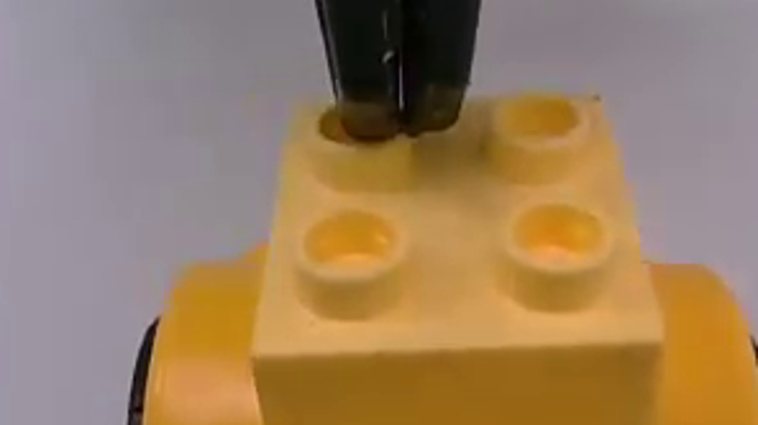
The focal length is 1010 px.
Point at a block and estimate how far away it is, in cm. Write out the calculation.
Position in the image: (457, 390)
Endpoints: (260, 305), (654, 289)
Size in pixels = √((654 - 260)² + (305 - 289)²) = 394 px
Real size ≈ 3.2 cm
Depth = focal length · real size / size in pixels = 1010 · 3.2 / 394 = 8.2 cm
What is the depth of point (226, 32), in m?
0.17
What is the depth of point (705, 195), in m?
0.15
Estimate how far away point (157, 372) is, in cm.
9.0
